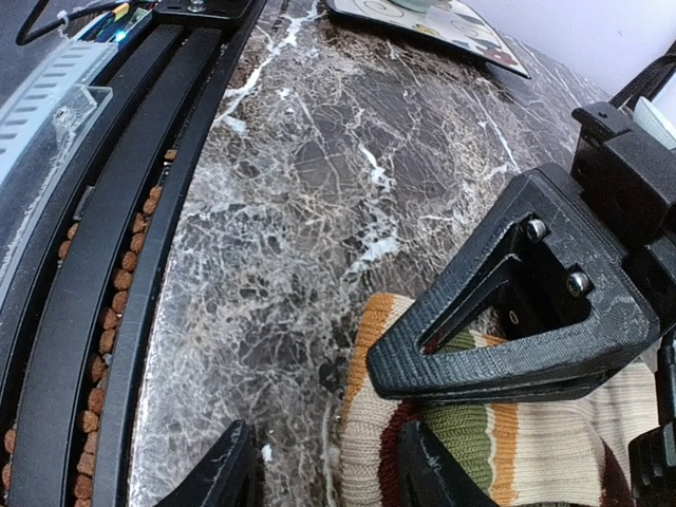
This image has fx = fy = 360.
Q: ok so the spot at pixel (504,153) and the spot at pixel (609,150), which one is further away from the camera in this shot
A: The spot at pixel (504,153)
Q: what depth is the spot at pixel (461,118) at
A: 0.228 m
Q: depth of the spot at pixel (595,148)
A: 0.084 m
